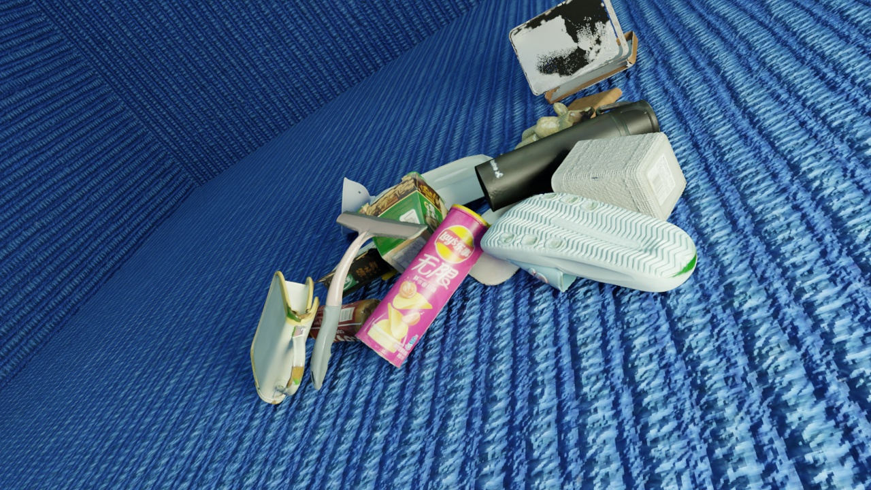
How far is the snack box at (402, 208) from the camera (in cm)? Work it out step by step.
Edges: (375, 246), (442, 199)
True span across the view ≈ 12.0 cm
Span in the image = √((442 - 375)² + (246 - 199)²) = 82 px
Focal length ≈ 620 px
Distance from the camera = focal length · true span / span in the image = 620 · 12.0 / 82 = 90.7 cm
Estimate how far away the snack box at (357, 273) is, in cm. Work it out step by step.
Edges: (325, 286), (377, 249)
True span across the view ≈ 10.4 cm
Span in the image = √((377 - 325)² + (286 - 249)²) = 64 px
Distance from the camera = focal length · true span / span in the image = 620 · 10.4 / 64 = 100.8 cm
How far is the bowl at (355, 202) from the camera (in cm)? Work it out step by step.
Edges: (348, 179), (345, 233)
True span across the view ≈ 11.1 cm
Span in the image = √((348 - 345)² + (233 - 179)²) = 54 px
Distance from the camera = focal length · true span / span in the image = 620 · 11.1 / 54 = 127.4 cm
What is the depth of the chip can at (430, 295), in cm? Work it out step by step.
Edges: (478, 214), (377, 353)
True span across the view ≈ 21.7 cm
Span in the image = √((478 - 377)² + (353 - 214)²) = 172 px
Distance from the camera = focal length · true span / span in the image = 620 · 21.7 / 172 = 78.2 cm
